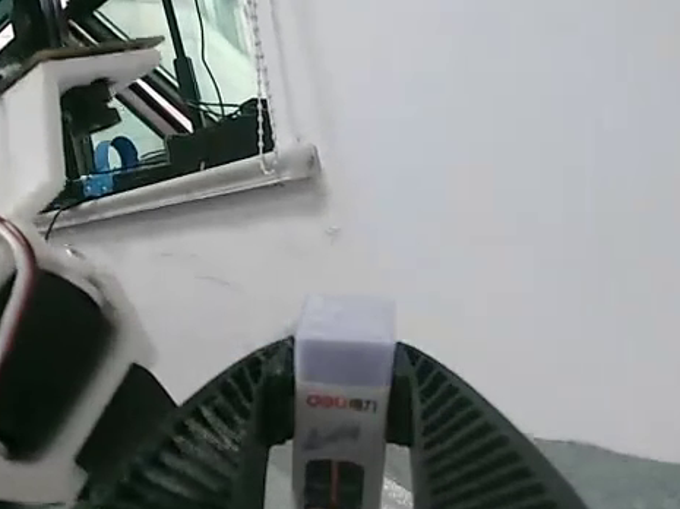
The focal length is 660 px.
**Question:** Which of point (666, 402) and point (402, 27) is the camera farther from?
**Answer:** Point (402, 27)

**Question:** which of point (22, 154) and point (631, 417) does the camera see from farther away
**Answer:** Point (631, 417)

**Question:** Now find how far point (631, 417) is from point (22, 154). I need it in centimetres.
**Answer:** About 42.9 cm

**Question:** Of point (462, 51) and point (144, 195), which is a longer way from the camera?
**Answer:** Point (144, 195)

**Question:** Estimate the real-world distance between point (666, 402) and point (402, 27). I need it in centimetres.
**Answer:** About 35.4 cm

